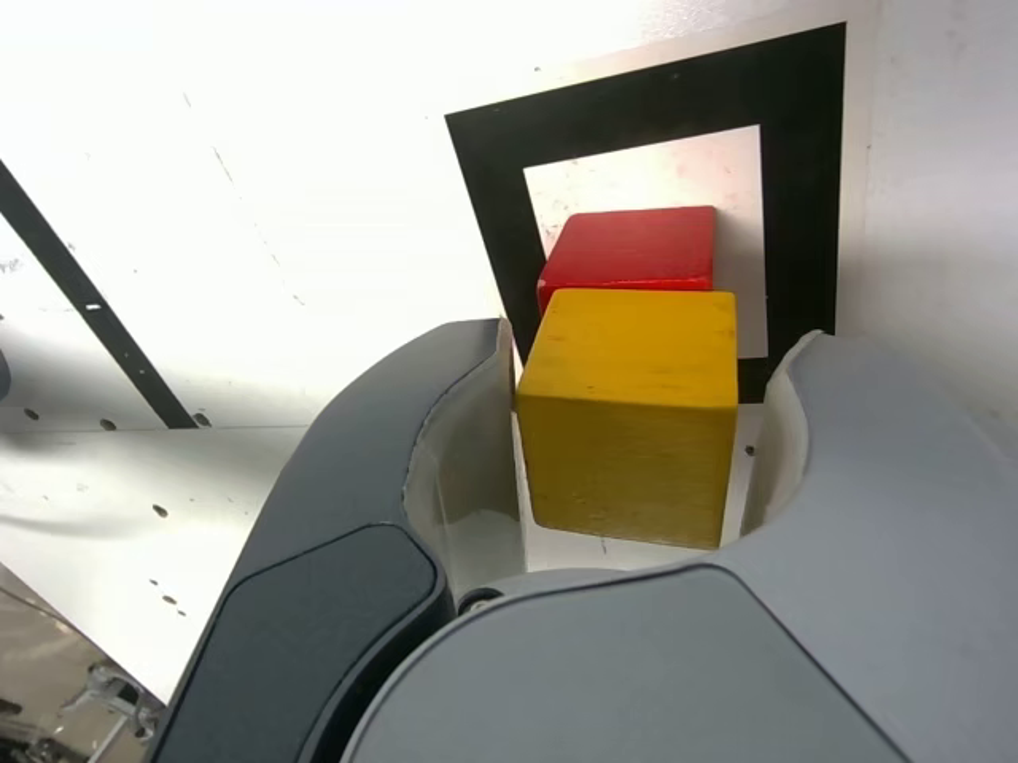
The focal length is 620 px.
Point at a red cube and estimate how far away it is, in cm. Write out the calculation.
Pixel: (635, 248)
Endpoints: (546, 263), (715, 243)
Size in the image = sqrt((715 - 546)^2 + (263 - 243)^2) = 170 px
Actual size ≈ 4.1 cm
Distance from the camera = focal length * actual size / size in the image = 620 * 4.1 / 170 = 15.0 cm
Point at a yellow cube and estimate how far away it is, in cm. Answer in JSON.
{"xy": [629, 412], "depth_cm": 11.1}
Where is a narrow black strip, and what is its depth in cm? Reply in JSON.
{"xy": [80, 285], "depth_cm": 25.1}
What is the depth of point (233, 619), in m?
0.068
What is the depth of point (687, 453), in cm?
11.2
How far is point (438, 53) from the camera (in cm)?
16.0
